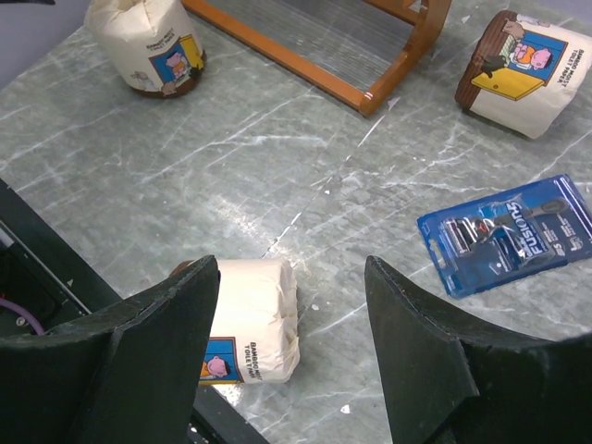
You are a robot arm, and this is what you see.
After turning the picture upside down, would the end cream-and-brown-wrapped roll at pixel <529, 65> end up nearer the bottom edge than the blue packet at pixel <487, 242>?
A) no
B) yes
B
If you read the image row by row starting at the bottom edge, which of the blue packet at pixel <487, 242> or the end cream-and-brown-wrapped roll comes up first?
A) the blue packet
B) the end cream-and-brown-wrapped roll
A
